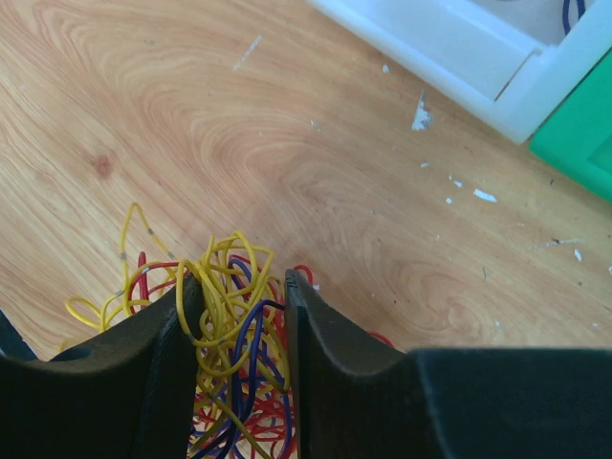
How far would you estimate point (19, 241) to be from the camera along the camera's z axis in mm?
241

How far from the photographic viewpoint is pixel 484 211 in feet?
0.565

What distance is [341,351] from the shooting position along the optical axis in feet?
0.254

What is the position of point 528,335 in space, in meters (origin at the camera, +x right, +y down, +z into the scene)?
(0.083, 0.040, 0.164)

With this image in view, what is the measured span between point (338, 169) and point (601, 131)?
0.094 meters

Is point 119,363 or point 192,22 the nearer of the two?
point 119,363

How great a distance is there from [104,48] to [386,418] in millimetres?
268

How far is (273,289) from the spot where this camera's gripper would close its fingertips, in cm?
3.9

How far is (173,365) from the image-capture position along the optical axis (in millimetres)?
86

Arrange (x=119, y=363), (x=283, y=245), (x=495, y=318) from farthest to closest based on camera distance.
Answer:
(x=283, y=245)
(x=495, y=318)
(x=119, y=363)

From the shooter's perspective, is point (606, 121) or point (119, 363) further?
point (606, 121)

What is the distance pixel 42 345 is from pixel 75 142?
0.124 meters

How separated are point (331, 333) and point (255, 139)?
13.6 cm

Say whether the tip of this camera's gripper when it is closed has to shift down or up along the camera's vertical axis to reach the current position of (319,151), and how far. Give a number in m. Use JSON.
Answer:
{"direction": "up", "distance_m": 0.055}

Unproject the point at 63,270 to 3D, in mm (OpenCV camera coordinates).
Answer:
(-143, 24, 229)

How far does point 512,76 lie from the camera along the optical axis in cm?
13.6

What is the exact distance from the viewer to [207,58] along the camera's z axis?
215 mm

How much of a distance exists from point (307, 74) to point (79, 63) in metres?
0.150

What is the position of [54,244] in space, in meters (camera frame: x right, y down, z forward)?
(-0.151, 0.009, 0.232)

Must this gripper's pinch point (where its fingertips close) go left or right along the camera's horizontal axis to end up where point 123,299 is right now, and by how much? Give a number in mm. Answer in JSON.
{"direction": "left", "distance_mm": 72}

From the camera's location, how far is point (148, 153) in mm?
220

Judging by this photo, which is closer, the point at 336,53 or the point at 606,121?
the point at 606,121

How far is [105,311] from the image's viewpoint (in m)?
0.212

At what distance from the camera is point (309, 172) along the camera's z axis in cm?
19.3

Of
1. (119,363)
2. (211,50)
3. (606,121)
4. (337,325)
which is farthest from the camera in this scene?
(211,50)

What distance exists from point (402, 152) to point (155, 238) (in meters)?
0.131

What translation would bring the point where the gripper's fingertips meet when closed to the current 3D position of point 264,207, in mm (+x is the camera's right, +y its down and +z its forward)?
(1, -29, 50)
